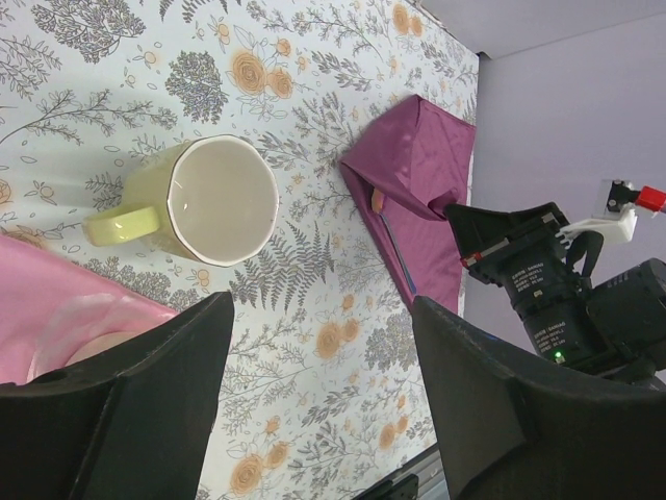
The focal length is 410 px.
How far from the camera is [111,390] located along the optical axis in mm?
67

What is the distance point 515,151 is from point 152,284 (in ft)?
2.237

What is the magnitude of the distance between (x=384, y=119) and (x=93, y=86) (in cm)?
36.1

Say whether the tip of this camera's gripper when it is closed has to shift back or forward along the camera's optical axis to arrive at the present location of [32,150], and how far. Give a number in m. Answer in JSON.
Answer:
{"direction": "forward", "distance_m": 0.128}

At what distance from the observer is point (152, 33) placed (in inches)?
12.96

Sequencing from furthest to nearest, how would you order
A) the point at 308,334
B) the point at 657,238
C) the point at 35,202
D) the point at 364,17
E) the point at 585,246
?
the point at 657,238 → the point at 364,17 → the point at 308,334 → the point at 585,246 → the point at 35,202

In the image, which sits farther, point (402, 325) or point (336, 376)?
point (402, 325)

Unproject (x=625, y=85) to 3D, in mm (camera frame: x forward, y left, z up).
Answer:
(639, -477, 266)

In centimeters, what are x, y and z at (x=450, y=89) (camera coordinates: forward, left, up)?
(67.9, -20.9, 27.5)

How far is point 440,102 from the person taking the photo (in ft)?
2.163

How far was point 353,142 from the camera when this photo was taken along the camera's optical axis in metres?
0.515

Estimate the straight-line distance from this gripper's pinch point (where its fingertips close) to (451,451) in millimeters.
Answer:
65

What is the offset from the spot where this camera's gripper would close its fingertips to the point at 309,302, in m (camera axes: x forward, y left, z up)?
(0.329, 0.017, -0.039)

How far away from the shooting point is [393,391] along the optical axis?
621mm

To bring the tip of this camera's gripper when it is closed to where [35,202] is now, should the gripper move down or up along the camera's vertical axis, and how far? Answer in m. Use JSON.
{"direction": "up", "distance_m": 0.054}

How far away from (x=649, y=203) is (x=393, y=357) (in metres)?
0.383

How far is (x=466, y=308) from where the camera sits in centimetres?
80.4

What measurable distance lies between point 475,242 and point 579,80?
18.53 inches

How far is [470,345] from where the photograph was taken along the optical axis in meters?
0.094

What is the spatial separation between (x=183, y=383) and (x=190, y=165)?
215mm

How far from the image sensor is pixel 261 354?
0.433 m

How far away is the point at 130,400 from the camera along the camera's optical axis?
0.073 meters

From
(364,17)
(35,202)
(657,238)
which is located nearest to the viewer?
(35,202)

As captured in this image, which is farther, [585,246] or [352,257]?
[352,257]

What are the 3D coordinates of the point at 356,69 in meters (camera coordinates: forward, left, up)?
(0.508, -0.039, 0.231)

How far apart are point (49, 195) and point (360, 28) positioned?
408mm

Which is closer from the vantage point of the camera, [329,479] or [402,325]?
[329,479]
